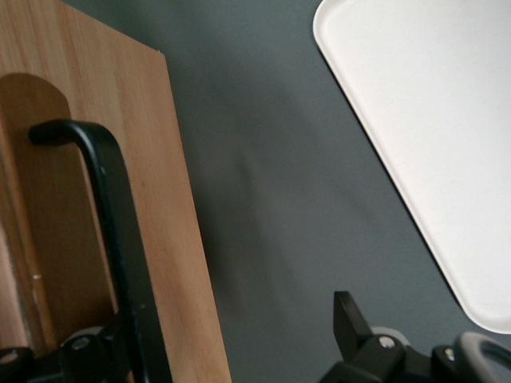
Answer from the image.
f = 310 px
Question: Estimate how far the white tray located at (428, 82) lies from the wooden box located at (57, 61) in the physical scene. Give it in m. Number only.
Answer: 0.310

